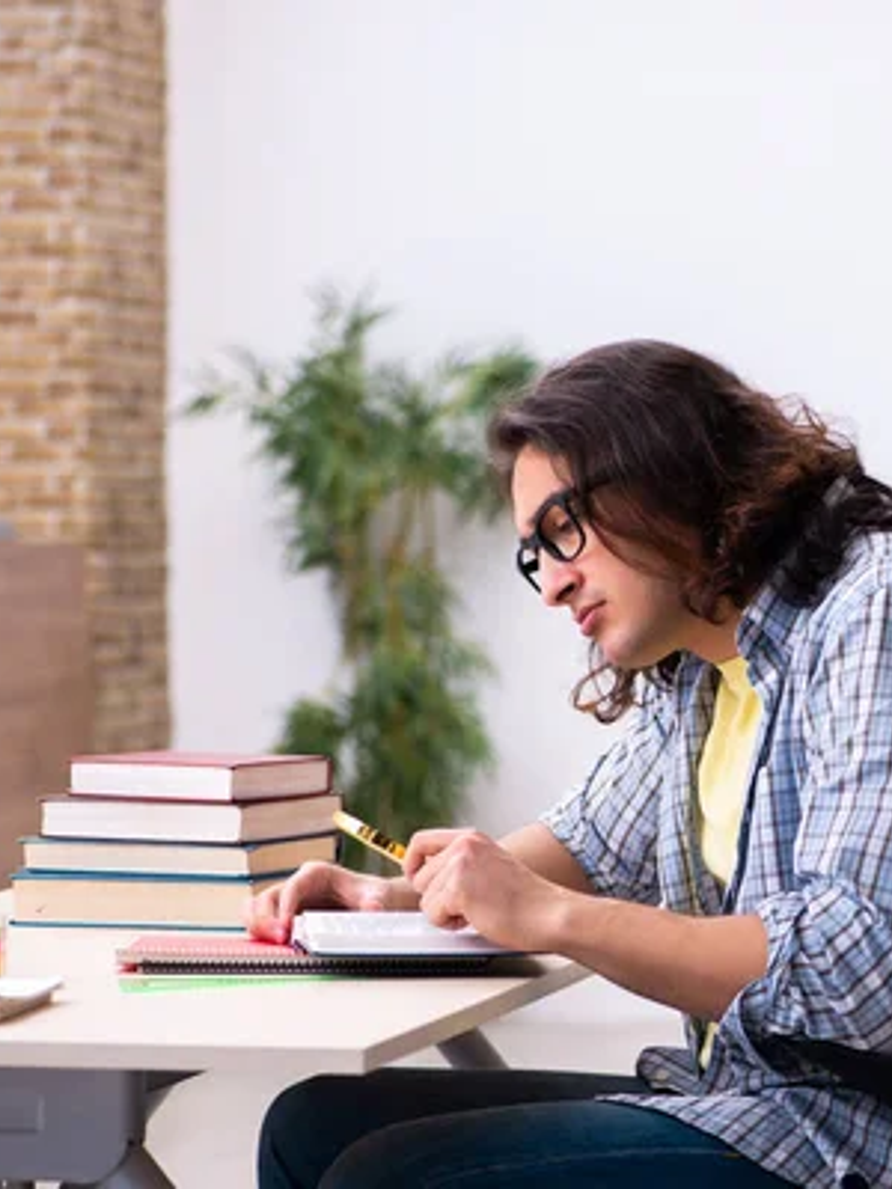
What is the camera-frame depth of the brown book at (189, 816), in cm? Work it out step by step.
Edges: (41, 820), (333, 818)
Physical size across the line of sight ≈ 31.2 cm
Size in the image = √((333 - 41)² + (820 - 818)²) = 292 px
Focal length ≈ 2480 px
Depth = focal length × physical size / size in the image = 2480 × 31.2 / 292 = 265.0 cm
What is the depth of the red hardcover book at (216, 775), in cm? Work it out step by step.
Edges: (69, 772), (330, 780)
Physical size across the line of sight ≈ 28.1 cm
Size in the image = √((330 - 69)² + (780 - 772)²) = 261 px
Depth = focal length × physical size / size in the image = 2480 × 28.1 / 261 = 267.0 cm
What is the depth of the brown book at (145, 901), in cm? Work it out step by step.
Edges: (13, 881), (282, 881)
Physical size across the line of sight ≈ 28.6 cm
Size in the image = 282 - 13 = 269 px
Depth = focal length × physical size / size in the image = 2480 × 28.6 / 269 = 263.7 cm
